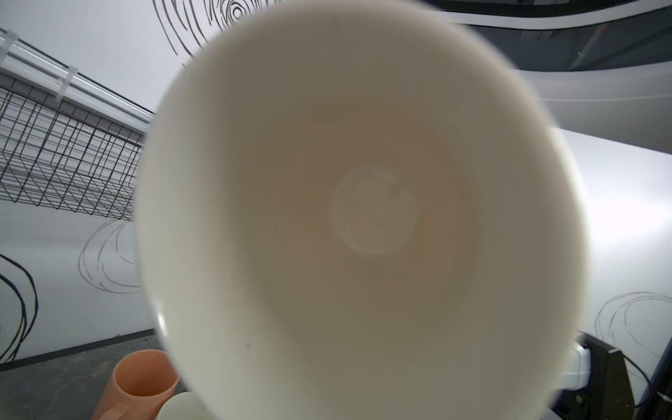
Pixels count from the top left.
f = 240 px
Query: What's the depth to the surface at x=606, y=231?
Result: It's about 61.0 centimeters away.
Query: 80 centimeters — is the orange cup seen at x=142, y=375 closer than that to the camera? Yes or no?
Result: Yes.
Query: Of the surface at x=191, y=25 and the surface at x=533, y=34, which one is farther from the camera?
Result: The surface at x=533, y=34 is farther.
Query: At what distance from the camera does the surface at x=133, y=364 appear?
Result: It's about 37.4 centimeters away.
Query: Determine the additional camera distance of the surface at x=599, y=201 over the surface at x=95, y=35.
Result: About 29.0 centimeters further away.
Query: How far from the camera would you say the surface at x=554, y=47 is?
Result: Looks like 183.8 centimeters.
